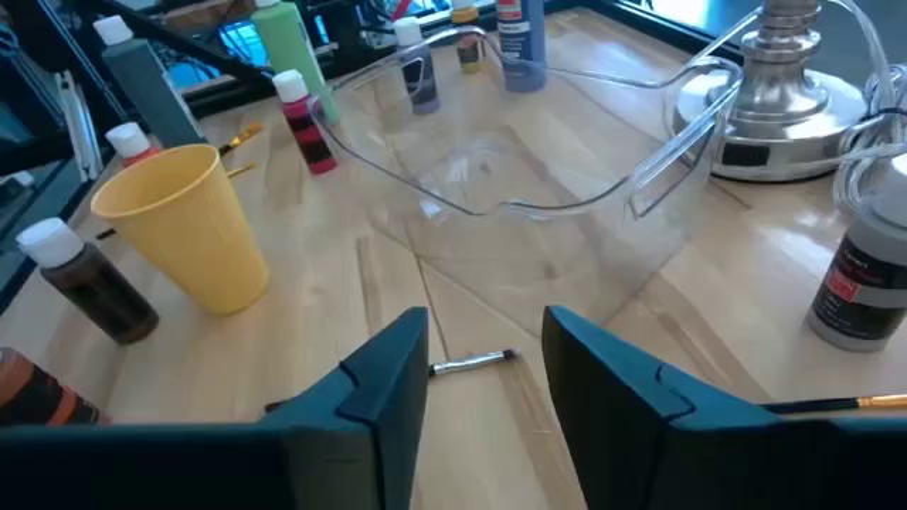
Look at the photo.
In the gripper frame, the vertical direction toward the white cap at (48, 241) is down.
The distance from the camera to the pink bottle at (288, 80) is 419 millimetres.
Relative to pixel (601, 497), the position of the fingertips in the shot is higher.
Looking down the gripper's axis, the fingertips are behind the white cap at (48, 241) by 166 millimetres.
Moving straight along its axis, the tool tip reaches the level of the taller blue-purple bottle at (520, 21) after 428 millimetres.
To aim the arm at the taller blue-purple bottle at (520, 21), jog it 60 millimetres to the right and 110 millimetres up.
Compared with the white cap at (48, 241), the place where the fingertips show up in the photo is lower.
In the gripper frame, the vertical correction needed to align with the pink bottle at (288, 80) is 54 millimetres up.
